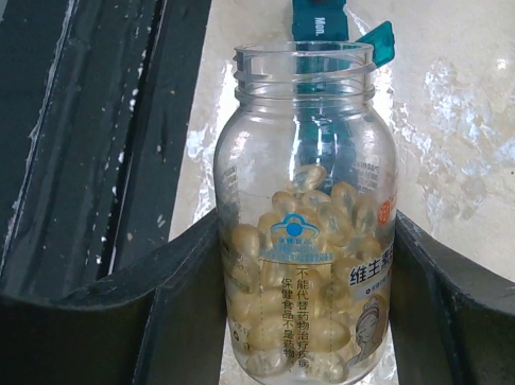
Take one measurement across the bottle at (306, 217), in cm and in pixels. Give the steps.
True span ~ 4.7 cm
Opposite edges: (219, 217), (394, 217)
Span in the image = 394 - 219 = 175 px
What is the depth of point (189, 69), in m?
0.317
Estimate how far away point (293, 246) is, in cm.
10.0
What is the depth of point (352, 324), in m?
0.109
